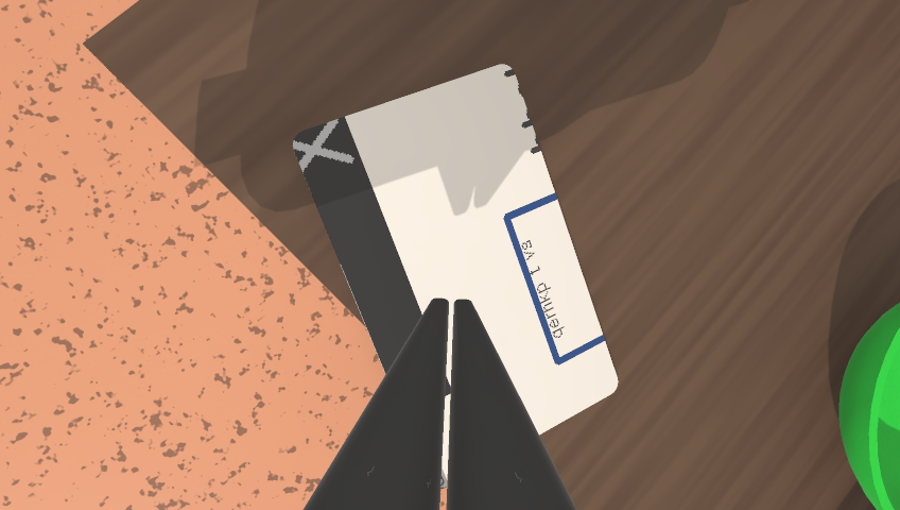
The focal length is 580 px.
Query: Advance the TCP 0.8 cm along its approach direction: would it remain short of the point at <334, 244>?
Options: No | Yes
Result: Yes
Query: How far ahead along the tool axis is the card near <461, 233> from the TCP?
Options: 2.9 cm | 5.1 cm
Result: 2.9 cm
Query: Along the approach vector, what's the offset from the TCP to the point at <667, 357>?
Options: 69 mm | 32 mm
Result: 32 mm
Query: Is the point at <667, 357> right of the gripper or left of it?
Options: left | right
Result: right
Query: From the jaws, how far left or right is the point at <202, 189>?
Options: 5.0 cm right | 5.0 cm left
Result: 5.0 cm left
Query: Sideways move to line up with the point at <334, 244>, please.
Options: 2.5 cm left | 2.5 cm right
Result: 2.5 cm left
